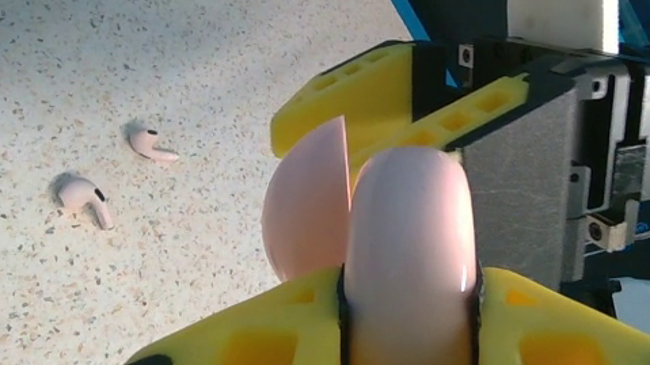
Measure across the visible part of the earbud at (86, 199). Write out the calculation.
Real size ≈ 2.5 cm
Edge pixels: (63, 186), (109, 212)
Size in pixels = √((109 - 63)² + (212 - 186)²) = 53 px
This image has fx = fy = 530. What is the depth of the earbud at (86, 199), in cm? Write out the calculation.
Depth = focal length × real size / size in pixels = 530 × 2.5 / 53 = 25.0 cm
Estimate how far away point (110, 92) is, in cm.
31.3
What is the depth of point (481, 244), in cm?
12.9
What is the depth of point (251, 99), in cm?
40.5
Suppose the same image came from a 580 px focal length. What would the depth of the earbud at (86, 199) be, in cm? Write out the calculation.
Depth = focal length × real size / size in pixels = 580 × 2.5 / 53 = 27.4 cm
